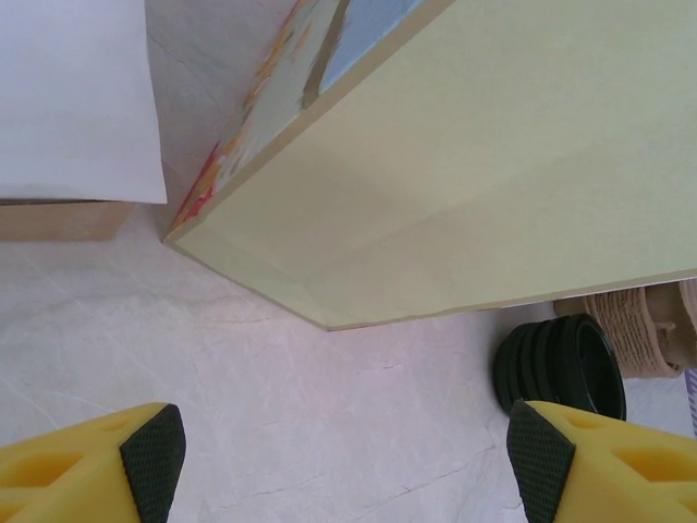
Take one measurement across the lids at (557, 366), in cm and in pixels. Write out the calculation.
True size ≈ 10.1 cm
Edges: (491, 366), (618, 366)
Apparent size = 618 - 491 = 127 px
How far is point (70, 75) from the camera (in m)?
0.146
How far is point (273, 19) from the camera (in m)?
0.289
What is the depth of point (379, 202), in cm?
13.5
